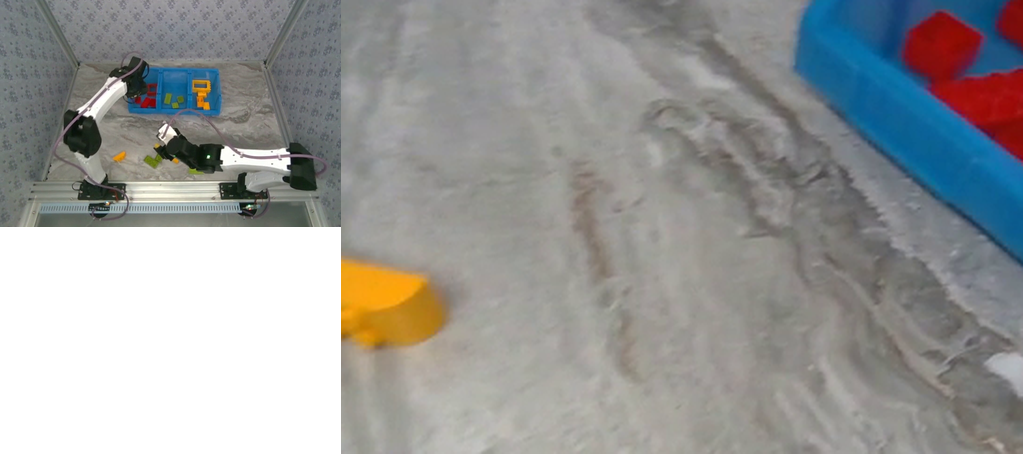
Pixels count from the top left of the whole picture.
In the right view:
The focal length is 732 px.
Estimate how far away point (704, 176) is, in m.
0.366
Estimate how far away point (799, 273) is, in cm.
34.0
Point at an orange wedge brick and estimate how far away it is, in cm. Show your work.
Location: (353, 299)
Edge pixels: (346, 338), (361, 263)
Span in pixels = √((361 - 346)² + (338 - 263)²) = 76 px
Actual span ≈ 3.1 cm
Distance = focal length · actual span / span in pixels = 732 · 3.1 / 76 = 29.9 cm
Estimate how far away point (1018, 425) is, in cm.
30.8
